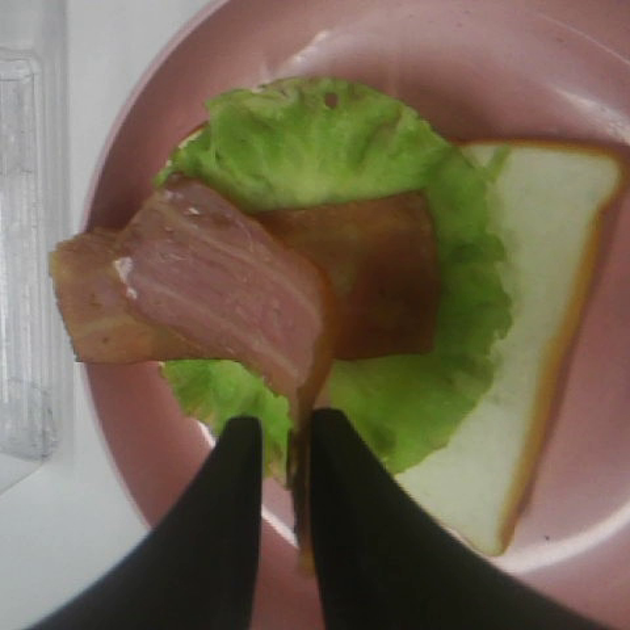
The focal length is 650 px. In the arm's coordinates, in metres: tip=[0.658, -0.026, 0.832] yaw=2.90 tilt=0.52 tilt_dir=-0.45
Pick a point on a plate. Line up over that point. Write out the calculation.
Plate: pixel (597, 71)
Where the gripper would land: (383, 356)
Error right in the picture ≈ 0.041 m
Error up in the picture ≈ 0.072 m
Picture right, in the arm's axes = (cos(yaw), sin(yaw)) = (cos(2.90), sin(2.90)) = (-0.971, 0.239)
Picture up, in the arm's axes = (-sin(yaw), cos(yaw)) = (-0.239, -0.971)
Move = error right × picture right + error up × picture up = 0.041 × (-0.971, 0.239) + 0.072 × (-0.239, -0.971) = (-0.057, -0.060) m
Goal = tip + move = (0.658, -0.026) + (-0.057, -0.060) = (0.601, -0.086) m
Length of the move = √((-0.057)² + (-0.060)²) = 0.083 m
Lined up before moving (within 0.02 m)? 0.083 ≥ 0.02, so no
